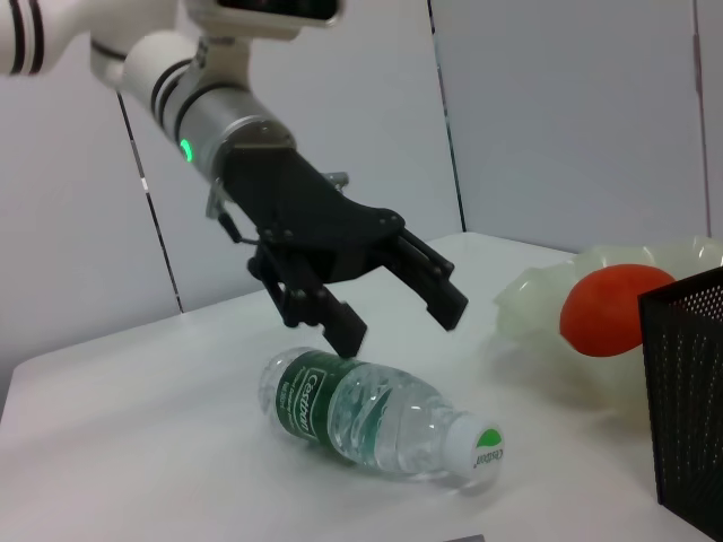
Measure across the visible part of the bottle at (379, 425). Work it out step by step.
Actual span ≈ 6.1 cm
Opposite edges: (366, 468), (397, 369)
Span in the image = √((397 − 366)² + (468 − 369)²) = 104 px
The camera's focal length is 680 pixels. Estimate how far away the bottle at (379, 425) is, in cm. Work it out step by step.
Distance from the camera = focal length × actual span / span in the image = 680 × 6.1 / 104 = 39.9 cm
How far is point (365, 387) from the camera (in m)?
0.406
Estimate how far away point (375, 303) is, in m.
0.739
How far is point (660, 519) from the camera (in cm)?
32.6
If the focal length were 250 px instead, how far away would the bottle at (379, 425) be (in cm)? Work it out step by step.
Distance from the camera = focal length × actual span / span in the image = 250 × 6.1 / 104 = 14.7 cm
